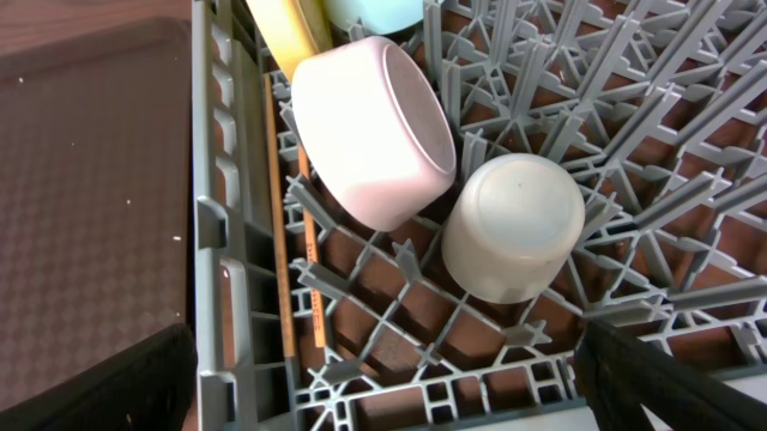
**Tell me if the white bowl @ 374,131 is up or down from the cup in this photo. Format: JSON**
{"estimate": "up"}

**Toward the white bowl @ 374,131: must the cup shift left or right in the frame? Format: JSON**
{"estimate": "left"}

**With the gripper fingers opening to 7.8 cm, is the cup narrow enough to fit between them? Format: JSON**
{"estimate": true}

